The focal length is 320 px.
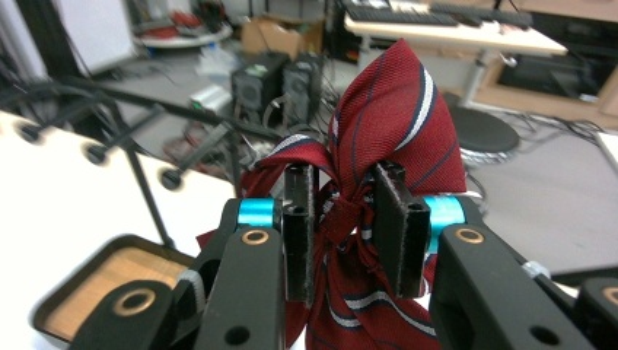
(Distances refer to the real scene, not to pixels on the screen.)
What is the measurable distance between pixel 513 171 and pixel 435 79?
2.059 feet

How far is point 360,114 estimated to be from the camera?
97 mm

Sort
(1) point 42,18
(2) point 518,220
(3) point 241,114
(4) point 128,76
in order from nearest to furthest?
(1) point 42,18 → (2) point 518,220 → (3) point 241,114 → (4) point 128,76

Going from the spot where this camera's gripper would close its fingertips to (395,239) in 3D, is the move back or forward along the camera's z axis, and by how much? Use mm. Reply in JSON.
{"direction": "back", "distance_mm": 35}

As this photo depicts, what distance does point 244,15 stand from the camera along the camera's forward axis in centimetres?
303.0

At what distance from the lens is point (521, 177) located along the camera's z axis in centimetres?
159.8

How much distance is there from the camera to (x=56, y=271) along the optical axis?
0.303 m

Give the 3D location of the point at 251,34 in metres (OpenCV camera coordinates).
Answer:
(-0.448, -1.092, 2.462)

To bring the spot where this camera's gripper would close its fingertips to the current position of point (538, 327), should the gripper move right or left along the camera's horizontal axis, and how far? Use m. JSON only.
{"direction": "right", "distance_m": 0.025}

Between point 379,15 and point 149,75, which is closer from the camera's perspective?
point 379,15

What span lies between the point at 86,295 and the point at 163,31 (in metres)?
2.708

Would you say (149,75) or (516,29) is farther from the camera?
(149,75)

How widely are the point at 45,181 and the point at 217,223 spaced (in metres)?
0.238

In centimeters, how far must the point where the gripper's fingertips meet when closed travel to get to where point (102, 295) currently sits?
27.2

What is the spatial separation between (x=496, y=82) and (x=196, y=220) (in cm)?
236.0

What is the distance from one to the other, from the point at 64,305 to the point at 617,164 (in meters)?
2.356

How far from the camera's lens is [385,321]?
0.097 metres

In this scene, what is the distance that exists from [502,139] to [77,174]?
110.3cm

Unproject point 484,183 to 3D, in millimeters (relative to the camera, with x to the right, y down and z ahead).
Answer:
(857, 42, 1539)

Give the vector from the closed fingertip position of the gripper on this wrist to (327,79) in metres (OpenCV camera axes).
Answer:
(0.125, -0.702, 2.211)

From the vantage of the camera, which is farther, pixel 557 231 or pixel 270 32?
pixel 270 32

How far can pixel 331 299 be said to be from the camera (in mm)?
104

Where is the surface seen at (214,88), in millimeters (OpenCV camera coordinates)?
(-527, -484, 1776)

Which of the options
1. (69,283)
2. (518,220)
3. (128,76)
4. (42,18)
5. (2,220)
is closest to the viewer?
(69,283)

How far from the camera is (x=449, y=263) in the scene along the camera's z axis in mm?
64

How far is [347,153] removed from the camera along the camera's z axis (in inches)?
3.83

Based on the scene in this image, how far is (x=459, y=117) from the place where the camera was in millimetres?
1107
